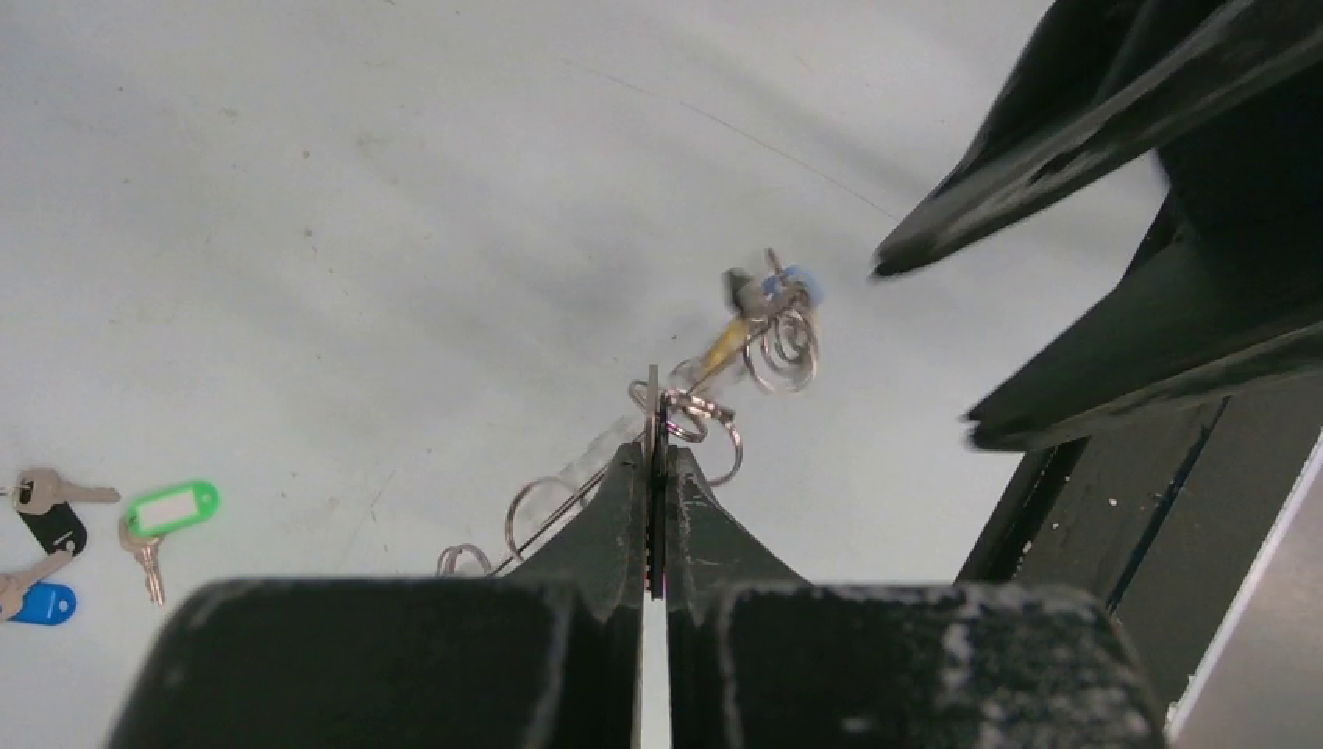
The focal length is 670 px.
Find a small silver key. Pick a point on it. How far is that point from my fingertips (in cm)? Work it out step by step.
Where the fingertips would meet: at (659, 461), depth ≈ 14.9 cm
Small silver key: at (42, 490), depth ≈ 36.9 cm
Forward = object depth − fingertip depth = 36.9 − 14.9 = 22.0 cm
Right of the fingertips ≈ -34.4 cm
Down from the fingertips ≈ 4.5 cm
Straight-line distance = √(forward² + right² + down²) = √(22.0² + (-34.4)² + 4.5²) = 41.1 cm
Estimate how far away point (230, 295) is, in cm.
38.3
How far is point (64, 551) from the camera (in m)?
0.37
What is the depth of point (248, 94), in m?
0.39
